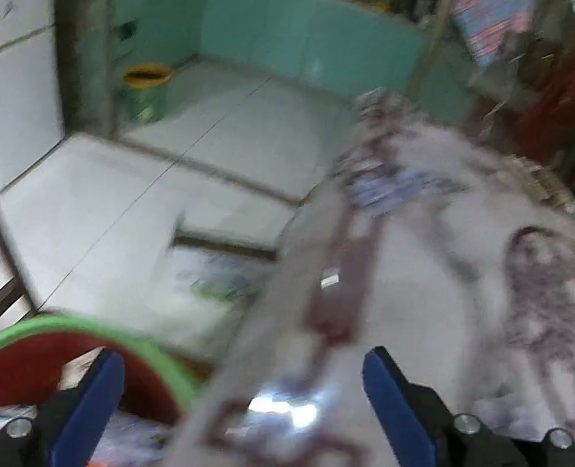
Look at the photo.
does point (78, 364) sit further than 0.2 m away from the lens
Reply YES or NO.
YES
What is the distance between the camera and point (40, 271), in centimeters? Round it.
101
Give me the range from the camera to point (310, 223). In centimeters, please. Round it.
37
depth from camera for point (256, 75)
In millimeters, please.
2541
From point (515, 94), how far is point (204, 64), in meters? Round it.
2.24
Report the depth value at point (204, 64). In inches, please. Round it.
99
